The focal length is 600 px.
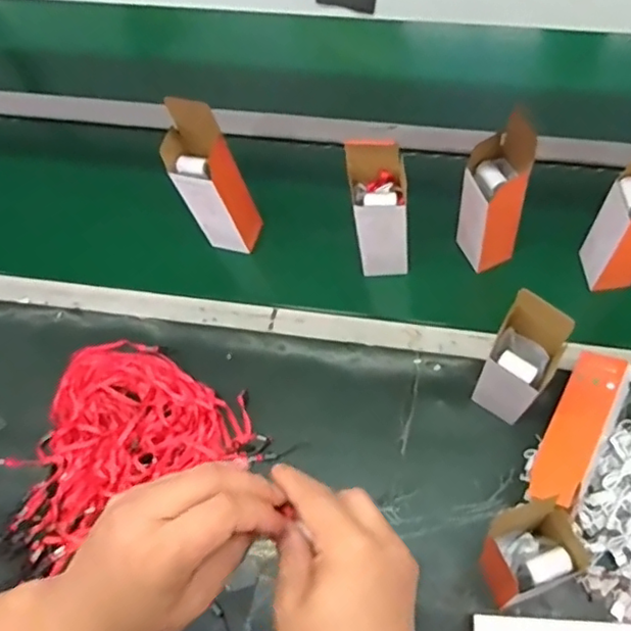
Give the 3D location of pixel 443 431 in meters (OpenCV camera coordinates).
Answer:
(0.167, 0.150, 0.765)

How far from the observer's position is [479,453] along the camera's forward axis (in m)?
0.745

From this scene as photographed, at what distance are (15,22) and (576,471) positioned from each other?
4.171 feet

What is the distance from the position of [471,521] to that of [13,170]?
3.458ft

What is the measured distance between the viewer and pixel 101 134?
1.151 m

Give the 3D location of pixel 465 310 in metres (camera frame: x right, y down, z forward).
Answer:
(0.230, -0.007, 0.900)

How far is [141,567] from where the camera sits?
1.077 feet

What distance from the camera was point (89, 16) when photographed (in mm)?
1192

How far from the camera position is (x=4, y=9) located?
120.0cm

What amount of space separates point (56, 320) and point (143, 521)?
662 millimetres

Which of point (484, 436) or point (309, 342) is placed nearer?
point (484, 436)

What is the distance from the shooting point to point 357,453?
30.39 inches

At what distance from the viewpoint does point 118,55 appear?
122.4 cm

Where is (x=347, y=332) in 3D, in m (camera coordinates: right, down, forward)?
(0.047, 0.023, 0.842)

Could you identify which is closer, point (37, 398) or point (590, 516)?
point (590, 516)

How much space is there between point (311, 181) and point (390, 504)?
0.583 m

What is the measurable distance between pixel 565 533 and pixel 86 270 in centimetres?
109.5

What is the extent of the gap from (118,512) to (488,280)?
66.1 centimetres

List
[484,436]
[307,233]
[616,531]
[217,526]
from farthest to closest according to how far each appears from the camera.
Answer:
[307,233], [484,436], [616,531], [217,526]

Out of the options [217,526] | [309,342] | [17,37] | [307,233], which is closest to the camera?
[217,526]

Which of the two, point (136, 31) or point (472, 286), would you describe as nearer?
point (472, 286)

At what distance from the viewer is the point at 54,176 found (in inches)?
48.26

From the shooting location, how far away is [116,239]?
1.296 meters
